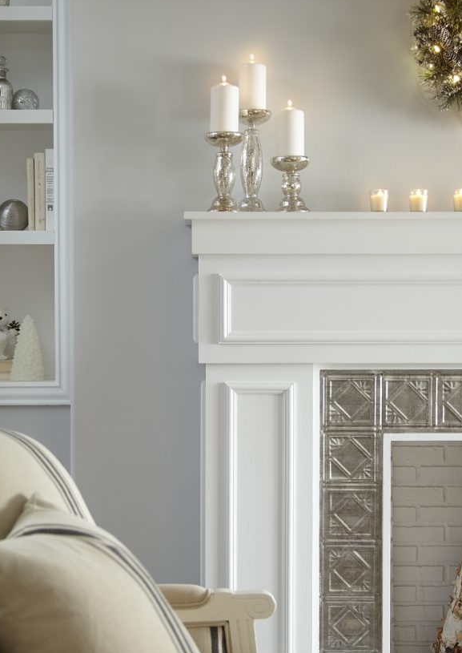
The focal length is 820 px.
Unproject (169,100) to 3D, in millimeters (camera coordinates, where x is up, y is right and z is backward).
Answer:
(686, -187, -2490)

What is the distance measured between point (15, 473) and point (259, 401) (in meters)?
1.06

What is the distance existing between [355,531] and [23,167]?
1.56 m

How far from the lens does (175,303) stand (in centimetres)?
251

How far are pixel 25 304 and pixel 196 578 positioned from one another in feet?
3.39

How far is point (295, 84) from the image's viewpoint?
2.48m

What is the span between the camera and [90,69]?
2.49 m

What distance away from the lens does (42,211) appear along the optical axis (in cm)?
257

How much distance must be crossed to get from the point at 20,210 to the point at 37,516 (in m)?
1.66

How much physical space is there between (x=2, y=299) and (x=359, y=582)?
1.43 meters

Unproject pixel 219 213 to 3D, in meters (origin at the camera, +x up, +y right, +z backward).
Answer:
(0.30, -0.03, -2.19)

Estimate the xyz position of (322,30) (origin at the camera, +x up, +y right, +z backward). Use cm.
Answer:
(90, 28, -248)

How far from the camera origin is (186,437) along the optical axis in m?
2.51

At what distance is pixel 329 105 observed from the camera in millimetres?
2479

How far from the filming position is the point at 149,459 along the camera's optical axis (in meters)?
2.52

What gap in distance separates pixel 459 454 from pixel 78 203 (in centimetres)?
142

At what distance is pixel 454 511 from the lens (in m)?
2.59

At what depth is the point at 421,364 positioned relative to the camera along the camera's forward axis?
7.34 feet
